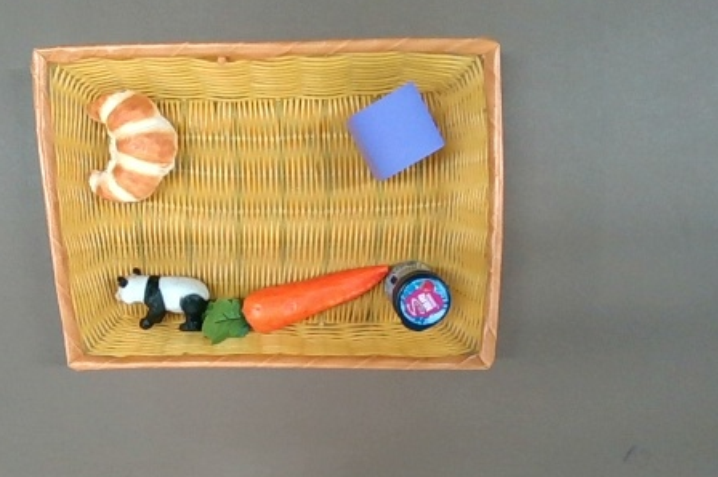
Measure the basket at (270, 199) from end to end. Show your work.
Physical span ≈ 39.7 cm
Edges: (46, 211), (500, 202)
Span in the image = √((500 - 46)² + (211 - 202)²) = 454 px
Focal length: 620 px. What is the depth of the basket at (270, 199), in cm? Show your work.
Depth = focal length × physical span / span in the image = 620 × 39.7 / 454 = 54.2 cm
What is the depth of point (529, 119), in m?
0.579
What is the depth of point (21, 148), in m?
0.602
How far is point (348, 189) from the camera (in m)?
0.595
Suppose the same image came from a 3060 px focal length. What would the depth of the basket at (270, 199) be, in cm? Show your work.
Depth = focal length × physical span / span in the image = 3060 × 39.7 / 454 = 267.6 cm
